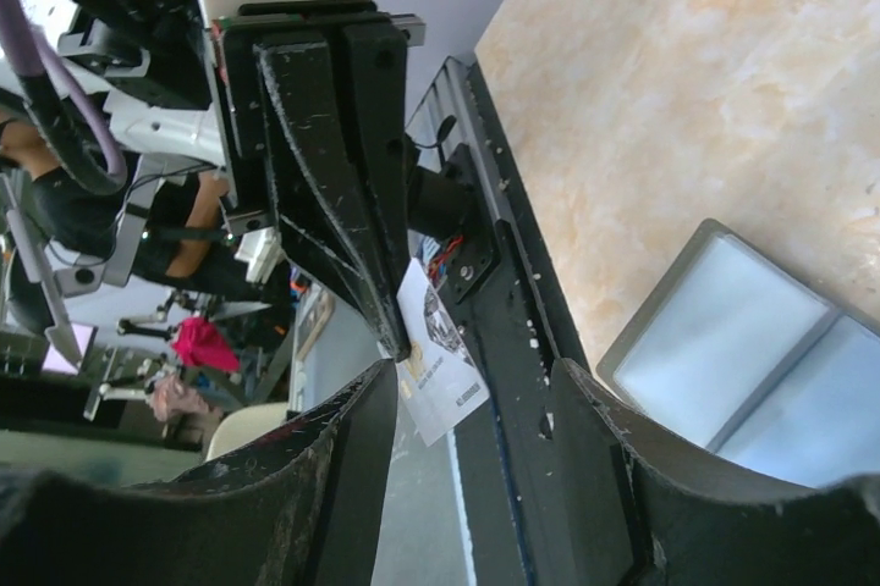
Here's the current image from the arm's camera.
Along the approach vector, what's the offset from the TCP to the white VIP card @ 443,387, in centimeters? 2
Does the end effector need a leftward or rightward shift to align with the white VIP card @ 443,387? left
